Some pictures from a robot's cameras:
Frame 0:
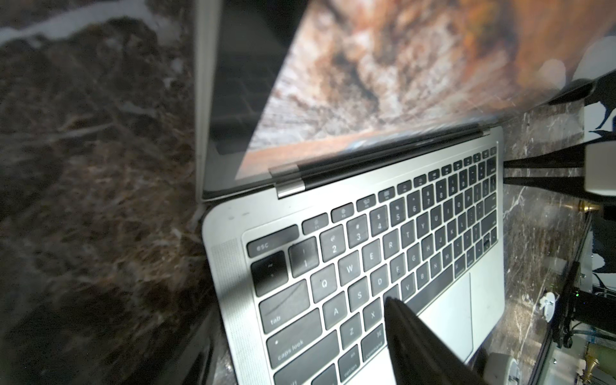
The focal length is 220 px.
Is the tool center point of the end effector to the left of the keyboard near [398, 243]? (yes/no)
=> Yes.
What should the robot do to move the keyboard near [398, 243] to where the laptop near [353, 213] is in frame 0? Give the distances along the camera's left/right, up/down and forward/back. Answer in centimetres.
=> left by 3.7; up by 2.2; back by 2.3
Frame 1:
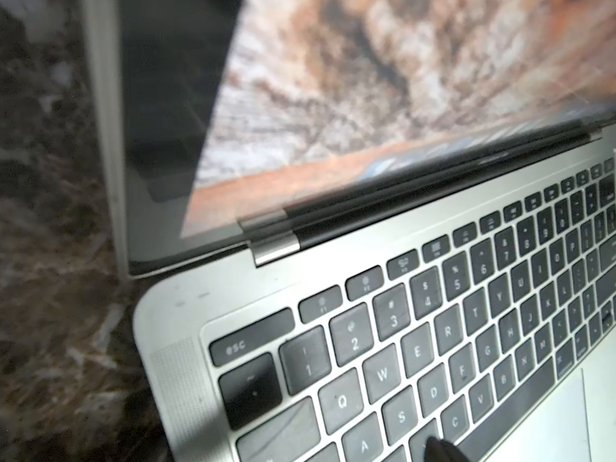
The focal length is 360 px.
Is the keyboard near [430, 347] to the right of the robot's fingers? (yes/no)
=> Yes.
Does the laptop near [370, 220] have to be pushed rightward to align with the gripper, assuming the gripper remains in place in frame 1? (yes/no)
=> No.
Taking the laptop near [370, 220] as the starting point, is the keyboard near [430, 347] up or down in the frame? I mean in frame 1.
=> down
